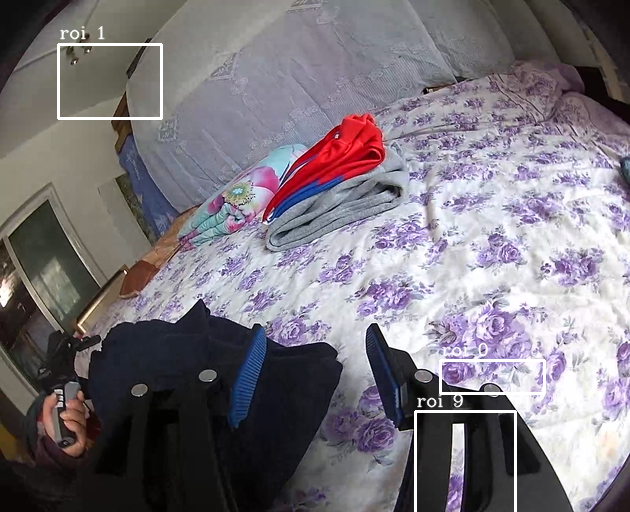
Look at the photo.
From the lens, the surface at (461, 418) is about 6.2 centimeters away.
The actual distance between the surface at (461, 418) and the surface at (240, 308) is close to 27.4 centimeters.
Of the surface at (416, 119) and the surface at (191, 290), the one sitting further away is the surface at (416, 119).
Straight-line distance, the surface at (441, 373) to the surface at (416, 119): 62.3 centimeters.
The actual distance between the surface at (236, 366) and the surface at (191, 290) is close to 38.7 centimeters.
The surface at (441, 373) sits 11.4 centimeters from the camera.
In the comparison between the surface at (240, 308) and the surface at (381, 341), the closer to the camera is the surface at (381, 341).
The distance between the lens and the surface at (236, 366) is 8.3 centimeters.
